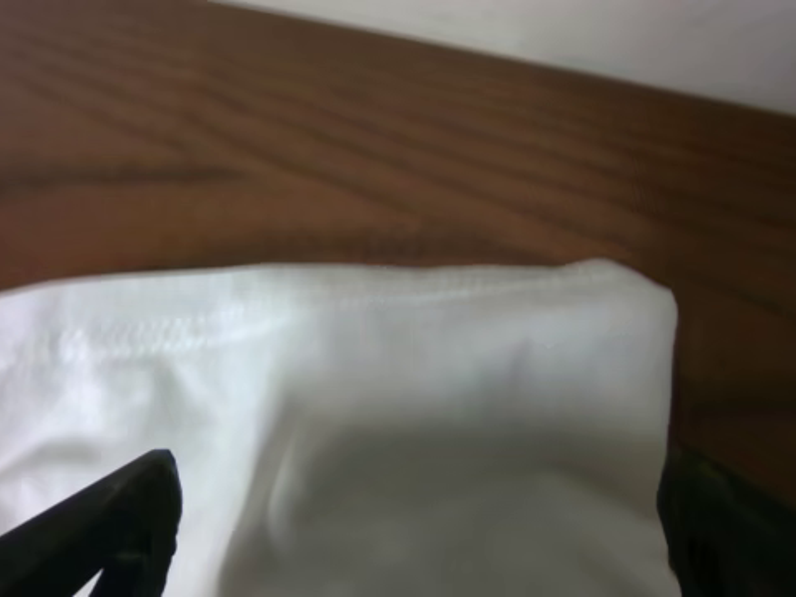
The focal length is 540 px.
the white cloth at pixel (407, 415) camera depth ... 13 cm
